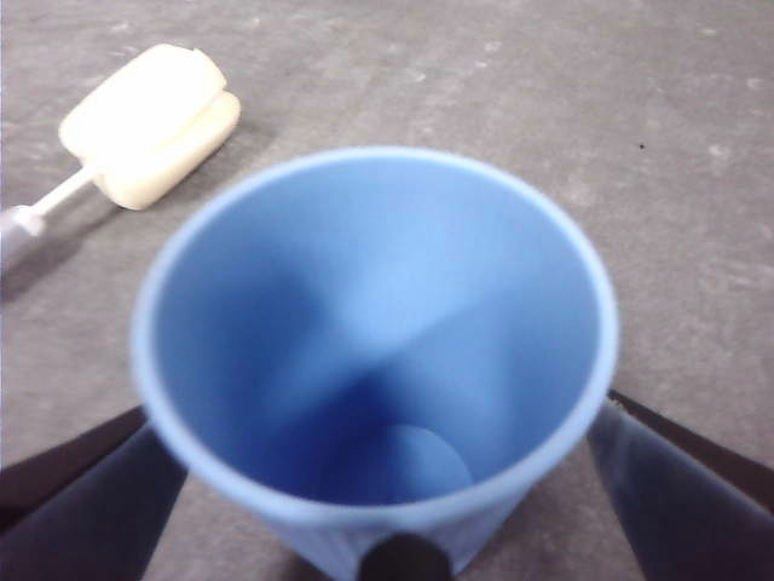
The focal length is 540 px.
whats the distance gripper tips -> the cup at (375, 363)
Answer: The fingertips are 2.8 centimeters from the cup at (375, 363).
